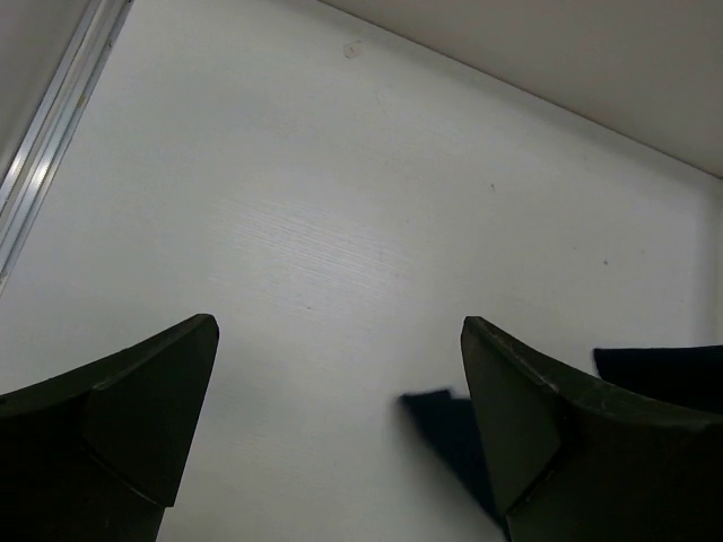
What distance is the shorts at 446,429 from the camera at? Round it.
Its depth is about 52 cm.

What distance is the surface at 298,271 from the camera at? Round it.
Its depth is about 53 cm.

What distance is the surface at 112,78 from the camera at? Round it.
Its depth is about 51 cm.

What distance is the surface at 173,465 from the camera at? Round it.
Its depth is about 12 cm.

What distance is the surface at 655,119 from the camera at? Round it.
Its depth is about 64 cm.

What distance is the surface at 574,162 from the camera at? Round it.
Its depth is about 66 cm.

